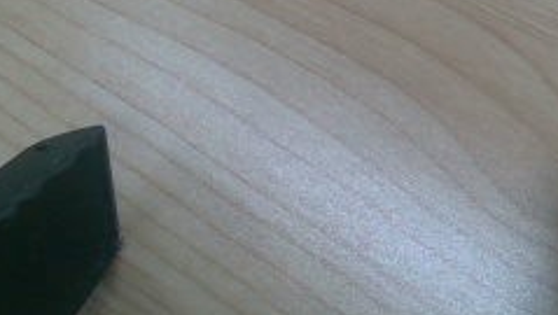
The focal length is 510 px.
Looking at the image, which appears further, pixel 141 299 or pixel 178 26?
pixel 178 26

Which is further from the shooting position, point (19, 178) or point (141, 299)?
point (141, 299)

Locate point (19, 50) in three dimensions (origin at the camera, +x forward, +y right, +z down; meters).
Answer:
(0.119, -0.059, -0.025)

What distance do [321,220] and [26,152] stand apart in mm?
51

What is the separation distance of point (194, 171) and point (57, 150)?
1.28 inches

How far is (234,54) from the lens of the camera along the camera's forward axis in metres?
0.114

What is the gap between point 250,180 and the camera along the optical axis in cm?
10.3

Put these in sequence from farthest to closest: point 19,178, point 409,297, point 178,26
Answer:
1. point 178,26
2. point 409,297
3. point 19,178

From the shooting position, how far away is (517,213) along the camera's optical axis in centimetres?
9.6

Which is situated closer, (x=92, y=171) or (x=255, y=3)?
(x=92, y=171)

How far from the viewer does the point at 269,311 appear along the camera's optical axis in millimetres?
93

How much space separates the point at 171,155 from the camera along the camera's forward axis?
106 mm

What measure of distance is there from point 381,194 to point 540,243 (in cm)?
3.1

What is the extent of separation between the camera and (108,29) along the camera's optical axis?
0.119 m

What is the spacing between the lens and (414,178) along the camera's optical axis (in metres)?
0.100

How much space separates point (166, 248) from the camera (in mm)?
99

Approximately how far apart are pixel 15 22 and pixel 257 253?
0.264ft

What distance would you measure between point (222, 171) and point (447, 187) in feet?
0.147

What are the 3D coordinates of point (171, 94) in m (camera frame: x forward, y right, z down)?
(0.111, -0.023, -0.014)

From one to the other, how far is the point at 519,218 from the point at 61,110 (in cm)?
9.6

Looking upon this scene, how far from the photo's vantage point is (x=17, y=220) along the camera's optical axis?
0.064 metres

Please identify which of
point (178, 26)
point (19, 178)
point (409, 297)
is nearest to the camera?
point (19, 178)

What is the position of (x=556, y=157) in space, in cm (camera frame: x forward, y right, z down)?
(9.9, 5.6, 0.0)
